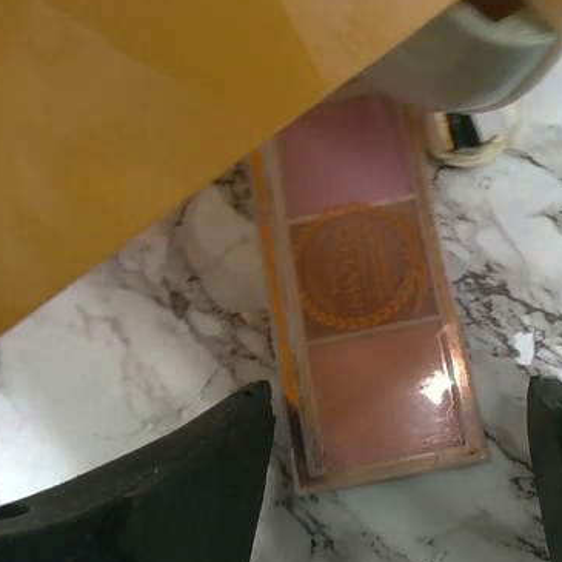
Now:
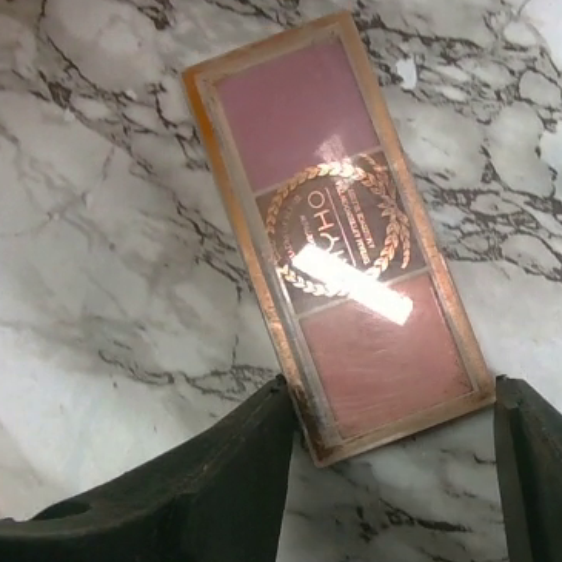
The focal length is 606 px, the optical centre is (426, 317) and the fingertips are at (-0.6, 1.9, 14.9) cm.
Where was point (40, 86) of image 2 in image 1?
[162, 292]
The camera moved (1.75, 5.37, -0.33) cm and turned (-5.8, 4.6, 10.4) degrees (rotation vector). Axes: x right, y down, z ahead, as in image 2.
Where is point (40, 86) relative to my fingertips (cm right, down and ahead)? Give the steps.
Same point in image 1: (162, 292)
Lens distortion: small
Without the rotation = (162, 292) rotated by (5.8, -4.6, -10.4) degrees = (95, 283)
Disparity in y = 283 - 86 = 197 px
Pixels from centre = 283 - 317 = -34 px
Depth = (focal length × move down - pixels from centre × move ahead) / disparity = (606 × 5.37 - (-34) × (-0.33)) / 197 = (3254.22 - 11.22) / 197 = 3243 / 197 = 16.5 cm
Right of the camera ≈ -10.7 cm
Down from the camera ≈ -6.3 cm
From the fingertips = (right, down, depth) - fingertips = (-10.7, -6.3, 16.5) - (-0.6, 1.9, 14.9) = (-10.1, -8.2, 1.6) cm
Between the fingers? no
